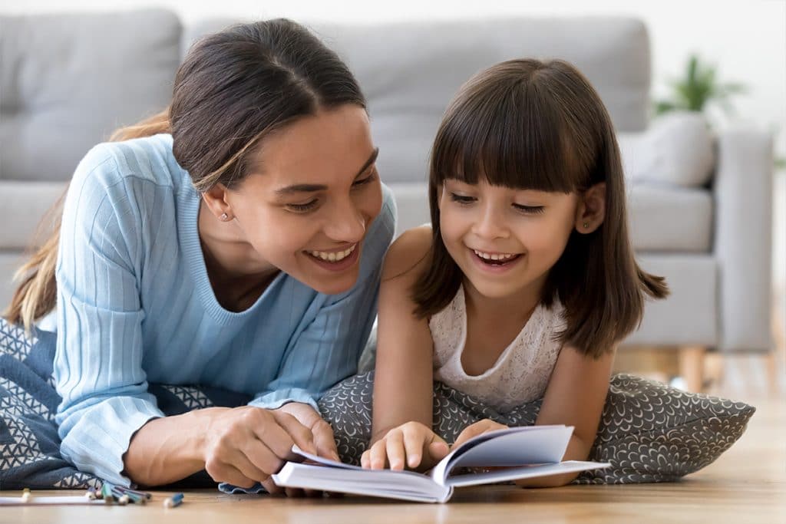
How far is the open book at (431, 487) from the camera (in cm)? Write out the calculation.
Edges: (288, 487), (593, 462)
Real size ~ 24.3 cm
Size in pixels = sqrt((593 - 288)**2 + (487 - 462)**2) = 306 px
Focal length ~ 1900 px
Distance from the camera = focal length * real size / size in pixels = 1900 * 24.3 / 306 = 150.9 cm
